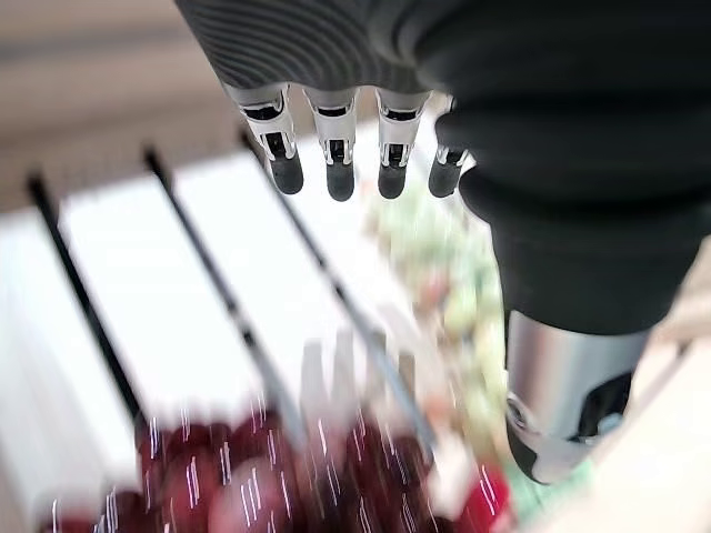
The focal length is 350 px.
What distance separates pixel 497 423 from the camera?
0.210 m

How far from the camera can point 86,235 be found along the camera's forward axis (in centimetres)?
22.9

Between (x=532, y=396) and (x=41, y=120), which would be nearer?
(x=532, y=396)

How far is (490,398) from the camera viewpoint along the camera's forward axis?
0.704 feet

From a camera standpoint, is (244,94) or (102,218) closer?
(244,94)

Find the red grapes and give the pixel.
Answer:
(256, 490)

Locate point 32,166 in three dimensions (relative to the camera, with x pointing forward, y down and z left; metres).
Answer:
(0.234, -0.079, 0.222)

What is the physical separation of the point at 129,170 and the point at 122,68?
66mm

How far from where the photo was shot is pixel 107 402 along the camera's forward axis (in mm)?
198

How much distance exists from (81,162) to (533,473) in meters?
0.320

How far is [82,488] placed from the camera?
0.181 m

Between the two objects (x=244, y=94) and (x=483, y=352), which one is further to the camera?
(x=483, y=352)

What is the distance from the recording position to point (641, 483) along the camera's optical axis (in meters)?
0.156

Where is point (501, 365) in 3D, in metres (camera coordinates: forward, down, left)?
(0.212, 0.051, -0.086)

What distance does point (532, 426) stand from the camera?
0.078 metres

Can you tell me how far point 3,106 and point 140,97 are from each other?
77 millimetres

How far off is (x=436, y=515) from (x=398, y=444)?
1.30 inches

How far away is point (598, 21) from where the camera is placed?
0.038 m
